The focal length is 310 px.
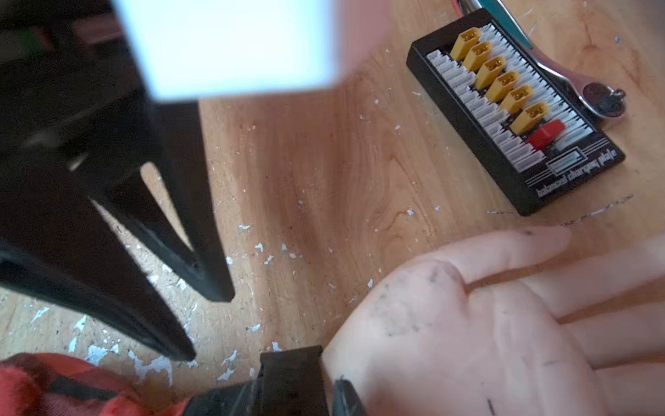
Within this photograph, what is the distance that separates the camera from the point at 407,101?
254 millimetres

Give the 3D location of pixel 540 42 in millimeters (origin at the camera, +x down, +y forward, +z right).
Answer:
(-123, 275, 165)

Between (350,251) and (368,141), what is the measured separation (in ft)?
0.268

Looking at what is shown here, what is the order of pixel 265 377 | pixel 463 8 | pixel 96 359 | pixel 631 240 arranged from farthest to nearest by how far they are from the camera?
pixel 463 8, pixel 631 240, pixel 96 359, pixel 265 377

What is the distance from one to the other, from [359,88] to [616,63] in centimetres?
19.6

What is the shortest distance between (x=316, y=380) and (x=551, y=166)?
205mm

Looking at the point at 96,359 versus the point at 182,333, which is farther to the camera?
the point at 96,359

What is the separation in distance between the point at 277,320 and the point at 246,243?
0.178 ft

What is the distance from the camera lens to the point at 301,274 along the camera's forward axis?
0.669 feet

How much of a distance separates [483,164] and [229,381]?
0.218 m

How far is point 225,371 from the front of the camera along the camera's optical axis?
18.1 centimetres

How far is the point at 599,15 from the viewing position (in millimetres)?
285

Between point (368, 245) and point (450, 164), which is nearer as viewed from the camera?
point (368, 245)

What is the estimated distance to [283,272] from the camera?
0.669ft

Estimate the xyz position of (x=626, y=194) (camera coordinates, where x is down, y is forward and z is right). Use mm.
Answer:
(-7, 230, 194)

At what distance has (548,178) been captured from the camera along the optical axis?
21.2 centimetres

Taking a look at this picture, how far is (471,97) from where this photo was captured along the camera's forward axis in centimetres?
23.4

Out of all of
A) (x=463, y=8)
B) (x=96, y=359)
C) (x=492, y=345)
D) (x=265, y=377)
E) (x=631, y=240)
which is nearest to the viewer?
(x=265, y=377)

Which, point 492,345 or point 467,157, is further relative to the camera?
point 467,157

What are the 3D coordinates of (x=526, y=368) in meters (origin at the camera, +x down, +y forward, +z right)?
(0.060, 0.129, 0.076)

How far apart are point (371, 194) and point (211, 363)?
15.0 cm

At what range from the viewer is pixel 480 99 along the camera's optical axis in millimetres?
232

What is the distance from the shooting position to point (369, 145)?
0.239 meters
